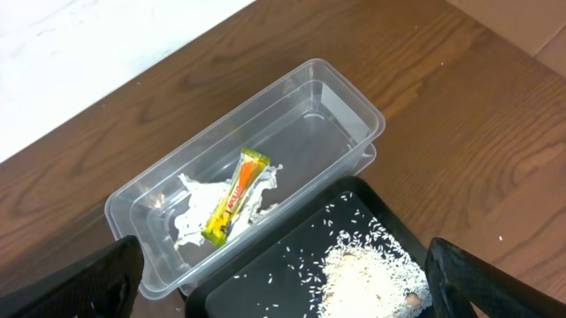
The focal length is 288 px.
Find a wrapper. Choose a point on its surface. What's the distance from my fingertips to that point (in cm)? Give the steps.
Where the fingertips would meet: at (280, 263), depth ≈ 9.5 cm
Wrapper: at (235, 198), depth ≈ 38.7 cm
Forward = object depth − fingertip depth = 38.7 − 9.5 = 29.2 cm
Right of the fingertips ≈ -6.0 cm
Down from the fingertips ≈ 1.9 cm
Straight-line distance = √(forward² + right² + down²) = √(29.2² + (-6.0)² + 1.9²) = 29.9 cm
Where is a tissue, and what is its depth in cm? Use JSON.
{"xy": [191, 225], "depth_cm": 39.6}
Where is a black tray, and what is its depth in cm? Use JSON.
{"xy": [264, 283], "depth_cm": 36.8}
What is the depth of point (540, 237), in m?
0.355
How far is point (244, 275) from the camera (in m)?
0.375
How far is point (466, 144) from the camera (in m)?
0.411
